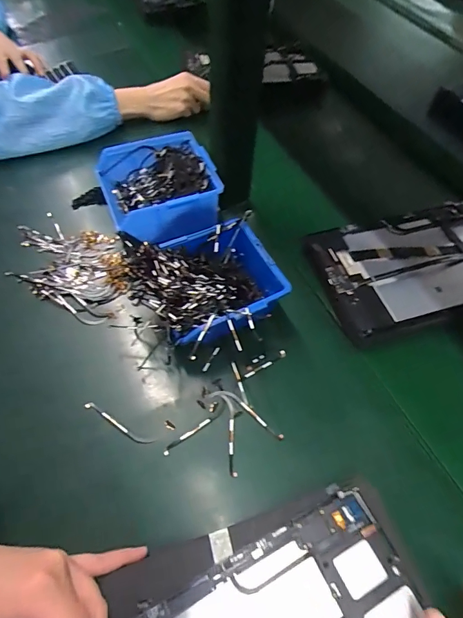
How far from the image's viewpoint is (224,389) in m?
0.388

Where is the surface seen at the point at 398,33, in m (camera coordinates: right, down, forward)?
(0.501, -0.827, 1.155)

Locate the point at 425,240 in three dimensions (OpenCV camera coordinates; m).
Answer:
(0.248, -0.087, 0.491)

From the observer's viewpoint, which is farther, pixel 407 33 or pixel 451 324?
pixel 407 33

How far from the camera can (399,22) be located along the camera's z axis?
1130 mm

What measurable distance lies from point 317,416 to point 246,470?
0.297 ft

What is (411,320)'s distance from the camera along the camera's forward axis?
0.418 m

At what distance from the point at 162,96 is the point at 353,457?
57.1cm

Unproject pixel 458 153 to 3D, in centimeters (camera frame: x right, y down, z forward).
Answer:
(41.2, -28.1, 69.5)

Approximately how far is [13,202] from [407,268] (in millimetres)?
514

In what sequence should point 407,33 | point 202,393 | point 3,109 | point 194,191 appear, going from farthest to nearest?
point 407,33, point 3,109, point 194,191, point 202,393

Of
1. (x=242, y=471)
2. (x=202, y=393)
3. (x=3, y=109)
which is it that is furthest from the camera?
(x=3, y=109)

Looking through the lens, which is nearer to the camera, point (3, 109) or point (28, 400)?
point (28, 400)

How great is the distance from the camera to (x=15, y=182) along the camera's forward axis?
54.6cm

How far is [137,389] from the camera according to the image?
0.385 meters

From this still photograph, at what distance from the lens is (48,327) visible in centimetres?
41.6

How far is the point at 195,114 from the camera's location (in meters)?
0.631

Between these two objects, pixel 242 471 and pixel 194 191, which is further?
pixel 194 191

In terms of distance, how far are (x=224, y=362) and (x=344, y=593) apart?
0.708 feet

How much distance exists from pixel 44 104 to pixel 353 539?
2.113 feet

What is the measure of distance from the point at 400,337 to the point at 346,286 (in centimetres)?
8.0

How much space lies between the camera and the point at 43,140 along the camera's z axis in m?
0.567

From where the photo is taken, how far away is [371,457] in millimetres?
370
